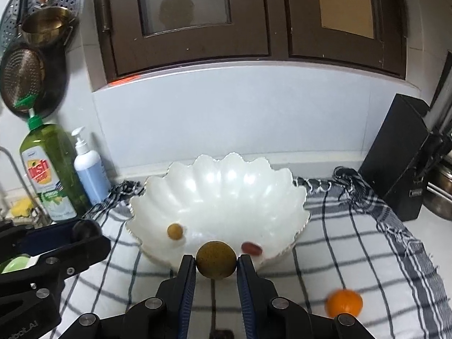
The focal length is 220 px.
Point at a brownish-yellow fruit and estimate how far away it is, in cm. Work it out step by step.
Location: (215, 256)
Opposite edges: (216, 240), (216, 279)
Span in the image = 279 - 240 = 39 px
Real span ≈ 2.2 cm
Depth = focal length × real span / span in the image = 220 × 2.2 / 39 = 12.4 cm
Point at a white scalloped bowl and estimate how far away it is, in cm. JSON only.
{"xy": [233, 201], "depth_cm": 42.0}
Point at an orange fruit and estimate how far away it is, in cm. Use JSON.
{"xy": [346, 300], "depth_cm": 20.9}
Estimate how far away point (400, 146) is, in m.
0.283
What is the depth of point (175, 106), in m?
0.397
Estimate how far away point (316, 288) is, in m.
0.266
